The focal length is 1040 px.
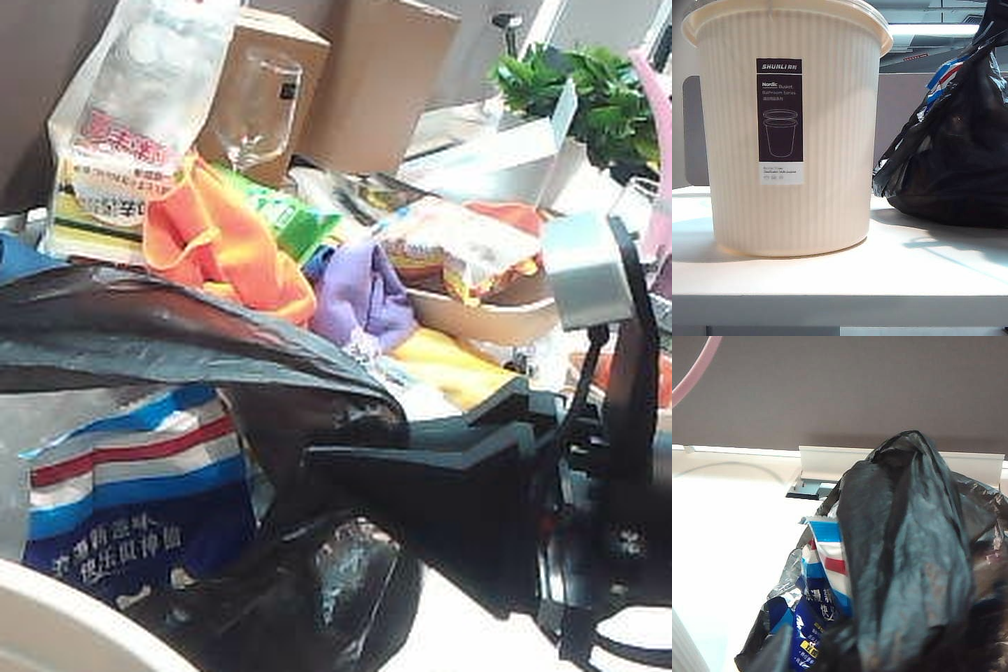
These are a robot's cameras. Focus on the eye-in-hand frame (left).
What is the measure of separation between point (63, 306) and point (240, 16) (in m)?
0.719

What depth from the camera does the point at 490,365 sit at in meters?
1.027

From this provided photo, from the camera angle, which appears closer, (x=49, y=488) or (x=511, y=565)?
(x=511, y=565)

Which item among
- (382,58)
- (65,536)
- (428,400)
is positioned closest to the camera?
(65,536)

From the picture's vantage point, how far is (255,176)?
1.090 metres

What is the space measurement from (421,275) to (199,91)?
0.936ft

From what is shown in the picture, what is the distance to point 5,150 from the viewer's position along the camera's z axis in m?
0.937

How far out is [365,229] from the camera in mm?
1122

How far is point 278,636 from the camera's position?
1.368 ft

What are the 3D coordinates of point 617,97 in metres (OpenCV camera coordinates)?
(0.409, -0.347, 1.534)

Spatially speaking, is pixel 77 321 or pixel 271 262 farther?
pixel 271 262

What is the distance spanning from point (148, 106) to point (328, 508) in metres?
0.630

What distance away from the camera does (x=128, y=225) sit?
3.003 ft

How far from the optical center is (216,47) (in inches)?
38.25

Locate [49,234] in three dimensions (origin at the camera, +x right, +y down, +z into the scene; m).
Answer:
(-0.249, -0.089, 0.901)

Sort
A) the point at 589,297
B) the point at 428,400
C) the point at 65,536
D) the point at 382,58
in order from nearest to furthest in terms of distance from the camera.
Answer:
the point at 589,297
the point at 65,536
the point at 428,400
the point at 382,58

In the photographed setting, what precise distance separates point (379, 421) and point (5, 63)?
0.629 metres

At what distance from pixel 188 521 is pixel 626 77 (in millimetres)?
1346

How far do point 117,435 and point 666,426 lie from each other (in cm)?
79.1

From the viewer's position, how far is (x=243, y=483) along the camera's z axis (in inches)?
16.48

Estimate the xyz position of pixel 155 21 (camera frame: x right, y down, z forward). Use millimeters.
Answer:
(-161, -281, 926)

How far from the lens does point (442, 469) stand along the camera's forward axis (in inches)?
13.76

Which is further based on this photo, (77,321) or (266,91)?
(266,91)
